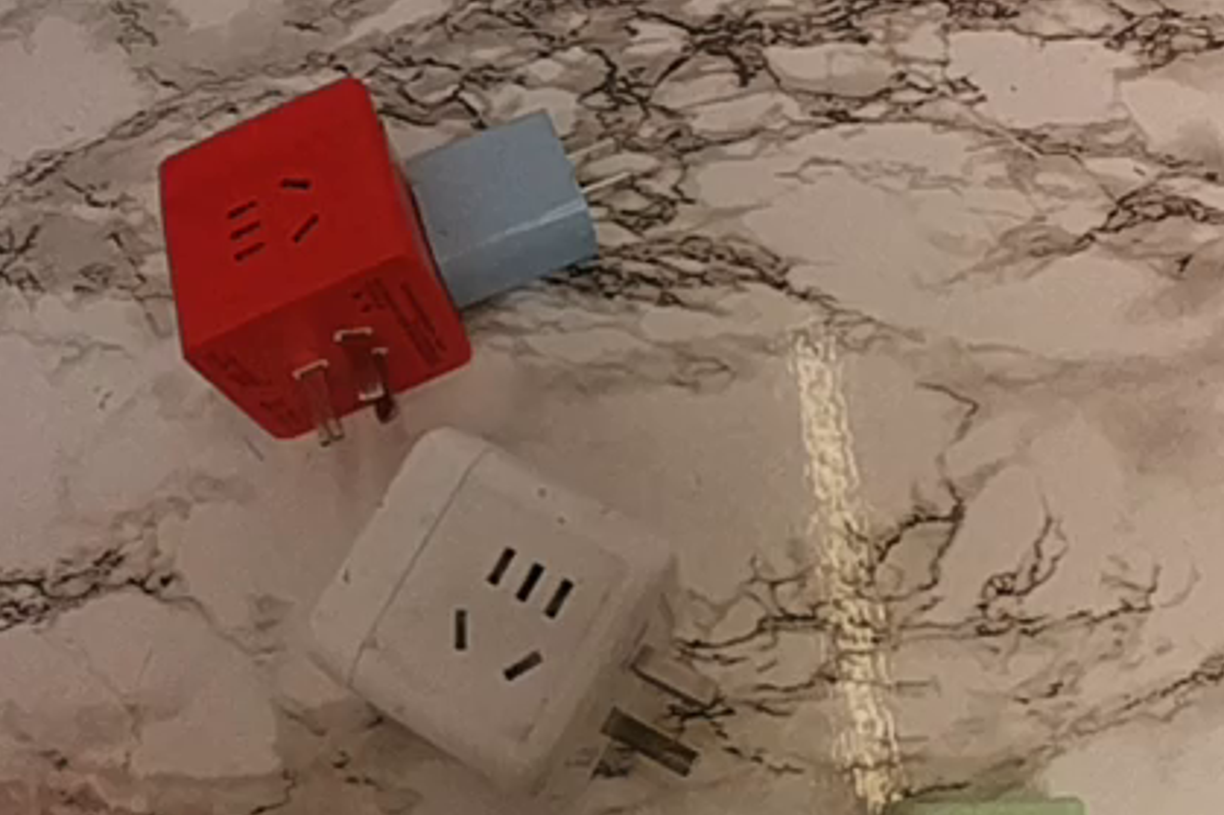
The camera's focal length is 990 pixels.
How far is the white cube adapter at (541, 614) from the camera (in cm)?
18.8
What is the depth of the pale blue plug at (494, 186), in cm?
26.8
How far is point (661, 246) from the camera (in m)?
0.27
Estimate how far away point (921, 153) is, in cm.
28.4
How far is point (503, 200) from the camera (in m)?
0.25
